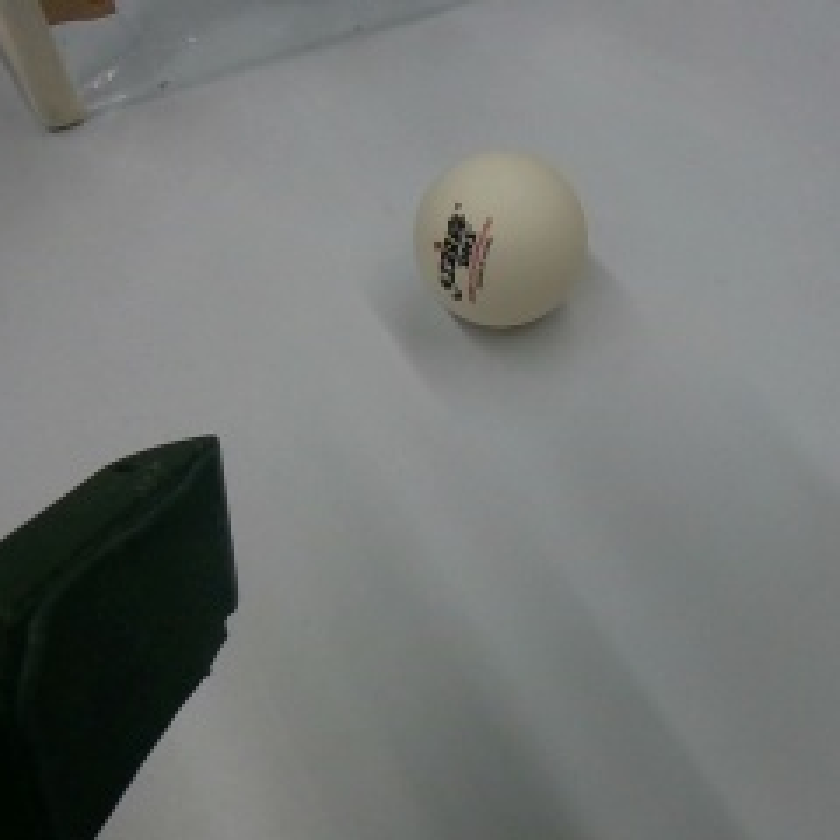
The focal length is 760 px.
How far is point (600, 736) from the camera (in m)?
0.14
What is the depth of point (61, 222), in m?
0.20
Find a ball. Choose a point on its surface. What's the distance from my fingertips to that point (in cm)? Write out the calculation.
Where the fingertips would meet: at (591, 463), depth: about 11.2 cm
Ball: at (498, 239), depth: about 15.9 cm
Forward = object depth - fingertip depth = 15.9 - 11.2 = 4.7 cm
Right of the fingertips: about -1.6 cm
Down from the fingertips: about -4.4 cm
Straight-line distance = sqrt(forward^2 + right^2 + down^2) = sqrt(4.7^2 + (-1.6)^2 + (-4.4)^2) = 6.6 cm
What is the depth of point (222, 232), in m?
0.20
